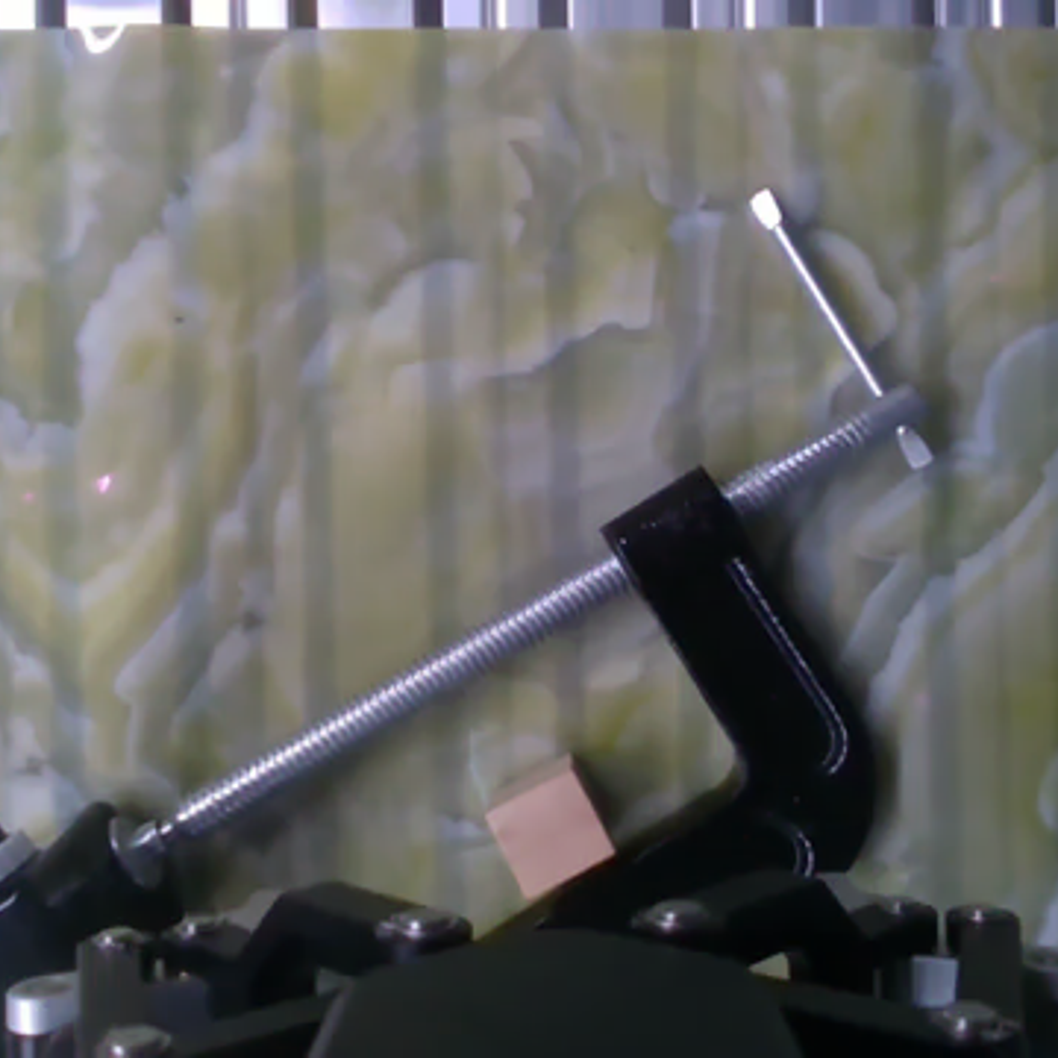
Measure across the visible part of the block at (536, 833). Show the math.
True size ≈ 3.0 cm
Edge pixels: (503, 851), (592, 805)
Size in pixels = √((592 - 503)² + (851 - 805)²) = 100 px
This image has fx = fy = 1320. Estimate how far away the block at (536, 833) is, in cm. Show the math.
Distance from the camera = focal length · true size / size in pixels = 1320 · 3.0 / 100 = 39.6 cm
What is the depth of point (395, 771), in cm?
40.3
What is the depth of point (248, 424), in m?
0.404
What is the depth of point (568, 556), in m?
0.406
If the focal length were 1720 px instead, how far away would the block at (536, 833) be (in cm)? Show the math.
Distance from the camera = focal length · true size / size in pixels = 1720 · 3.0 / 100 = 51.6 cm
